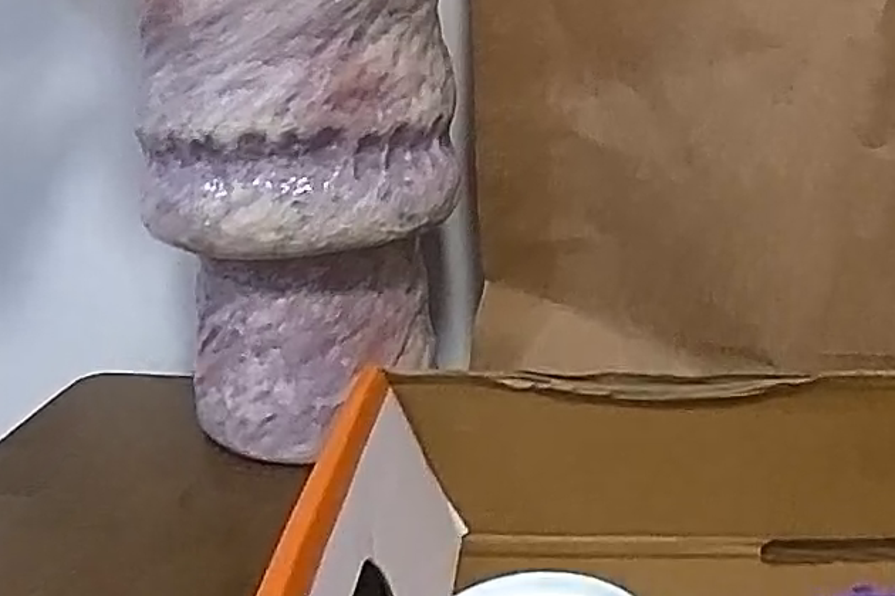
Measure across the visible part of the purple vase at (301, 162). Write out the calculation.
Actual span ~ 12.6 cm
Edge pixels: (146, 171), (456, 155)
Span in pixels = sqrt((456 - 146)**2 + (171 - 155)**2) = 310 px
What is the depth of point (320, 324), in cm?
41.9
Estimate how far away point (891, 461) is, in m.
0.355
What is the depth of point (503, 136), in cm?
44.2
